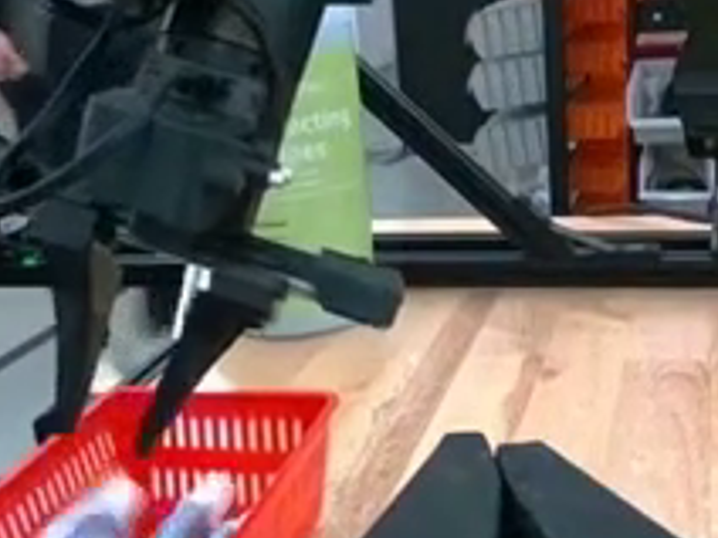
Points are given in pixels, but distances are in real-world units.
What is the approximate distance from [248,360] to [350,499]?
0.197m

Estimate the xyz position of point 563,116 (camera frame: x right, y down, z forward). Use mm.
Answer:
(468, -347, 2502)

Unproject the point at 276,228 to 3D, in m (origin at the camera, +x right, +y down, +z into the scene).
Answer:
(-0.051, -0.025, 0.683)

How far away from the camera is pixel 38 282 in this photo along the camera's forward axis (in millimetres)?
866

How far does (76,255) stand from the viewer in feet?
1.290

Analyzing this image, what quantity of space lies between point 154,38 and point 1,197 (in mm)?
79

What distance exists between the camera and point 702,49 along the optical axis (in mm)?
679

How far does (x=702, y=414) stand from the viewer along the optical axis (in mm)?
548

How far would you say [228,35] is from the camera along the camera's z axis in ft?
1.292

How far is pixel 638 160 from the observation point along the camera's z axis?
2.471 meters

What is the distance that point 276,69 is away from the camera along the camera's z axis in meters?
0.402

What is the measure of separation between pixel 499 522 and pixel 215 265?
31.7cm

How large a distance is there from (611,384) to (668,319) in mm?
103

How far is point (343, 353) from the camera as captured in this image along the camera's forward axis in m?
0.676

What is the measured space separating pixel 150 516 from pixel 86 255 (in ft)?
0.471

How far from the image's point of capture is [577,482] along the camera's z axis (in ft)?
0.294

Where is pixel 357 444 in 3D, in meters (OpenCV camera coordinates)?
(-0.001, 0.089, 0.550)

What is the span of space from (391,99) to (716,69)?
213 mm
